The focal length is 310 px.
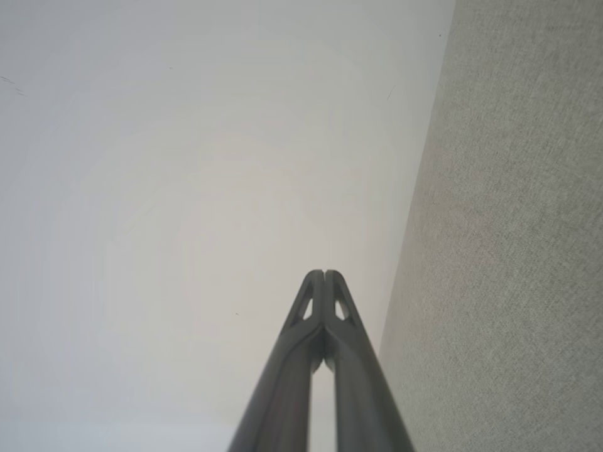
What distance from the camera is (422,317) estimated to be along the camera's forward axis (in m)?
0.338

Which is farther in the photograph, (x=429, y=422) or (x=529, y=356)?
(x=429, y=422)

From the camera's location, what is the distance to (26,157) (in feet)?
1.598

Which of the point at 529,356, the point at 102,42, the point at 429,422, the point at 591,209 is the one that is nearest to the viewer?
the point at 591,209

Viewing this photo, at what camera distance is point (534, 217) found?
162mm

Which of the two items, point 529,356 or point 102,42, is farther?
point 102,42

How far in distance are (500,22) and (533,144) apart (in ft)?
0.323

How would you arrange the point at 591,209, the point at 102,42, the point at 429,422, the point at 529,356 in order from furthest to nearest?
the point at 102,42
the point at 429,422
the point at 529,356
the point at 591,209

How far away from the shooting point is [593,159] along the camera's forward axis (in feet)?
0.415

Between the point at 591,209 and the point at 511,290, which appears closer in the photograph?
the point at 591,209

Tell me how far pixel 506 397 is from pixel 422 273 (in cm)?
16.4

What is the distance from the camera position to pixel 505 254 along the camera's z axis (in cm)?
18.8

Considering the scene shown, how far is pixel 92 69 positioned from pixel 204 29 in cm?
17.0

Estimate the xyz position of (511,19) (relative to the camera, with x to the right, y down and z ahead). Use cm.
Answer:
(13.3, -13.1, 18.3)

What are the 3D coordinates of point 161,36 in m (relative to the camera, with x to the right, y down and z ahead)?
(-0.196, -0.267, 0.439)

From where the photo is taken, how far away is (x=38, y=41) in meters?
0.428

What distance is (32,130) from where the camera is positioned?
1.549 feet

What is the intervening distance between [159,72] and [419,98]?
1.292ft

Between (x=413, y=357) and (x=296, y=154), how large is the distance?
34.5cm

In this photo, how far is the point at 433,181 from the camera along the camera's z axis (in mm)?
311

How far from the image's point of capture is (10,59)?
1.425ft

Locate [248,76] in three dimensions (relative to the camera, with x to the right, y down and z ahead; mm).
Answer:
(-79, -224, 465)
